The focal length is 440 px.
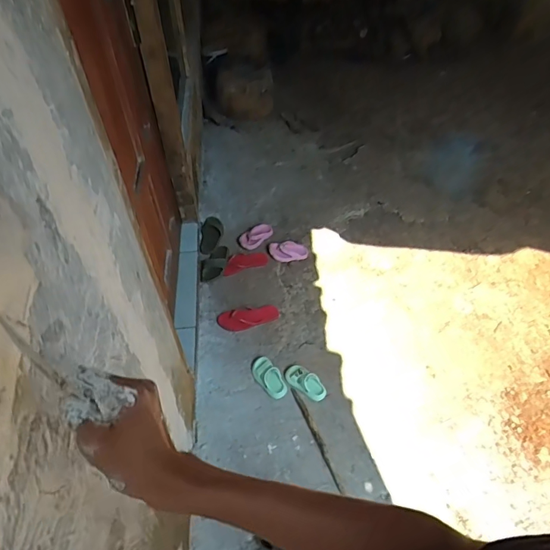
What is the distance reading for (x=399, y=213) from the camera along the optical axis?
2370 millimetres

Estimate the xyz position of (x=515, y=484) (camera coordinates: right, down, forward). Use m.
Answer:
(0.823, 0.719, 1.508)

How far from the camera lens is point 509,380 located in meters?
1.737

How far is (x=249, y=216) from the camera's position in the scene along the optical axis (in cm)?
220.7

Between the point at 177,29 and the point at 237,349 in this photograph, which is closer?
the point at 237,349

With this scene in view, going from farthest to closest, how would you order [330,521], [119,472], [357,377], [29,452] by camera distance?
[357,377]
[29,452]
[330,521]
[119,472]

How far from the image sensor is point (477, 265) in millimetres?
2166

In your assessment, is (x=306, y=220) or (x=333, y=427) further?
(x=306, y=220)

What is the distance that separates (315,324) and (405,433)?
0.550 m

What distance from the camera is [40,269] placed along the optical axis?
0.522 m

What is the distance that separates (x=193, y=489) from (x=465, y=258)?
6.980ft

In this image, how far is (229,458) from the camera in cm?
147.9

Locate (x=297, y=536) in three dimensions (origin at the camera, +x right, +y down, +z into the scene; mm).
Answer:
(19, 224, 378)

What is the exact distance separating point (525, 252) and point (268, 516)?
2.202m

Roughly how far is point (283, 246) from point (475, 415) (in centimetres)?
105.6

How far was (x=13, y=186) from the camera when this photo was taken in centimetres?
48.0

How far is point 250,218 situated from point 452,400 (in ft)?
3.996

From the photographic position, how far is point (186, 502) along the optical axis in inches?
13.96

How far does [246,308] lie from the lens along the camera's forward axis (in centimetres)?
185.5

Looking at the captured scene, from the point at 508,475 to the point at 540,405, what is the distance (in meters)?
0.307

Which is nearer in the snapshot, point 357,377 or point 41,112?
point 41,112

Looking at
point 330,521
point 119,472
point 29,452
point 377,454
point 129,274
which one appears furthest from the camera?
point 377,454

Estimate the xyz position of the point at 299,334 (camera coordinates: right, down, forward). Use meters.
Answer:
(0.101, 0.245, 1.802)
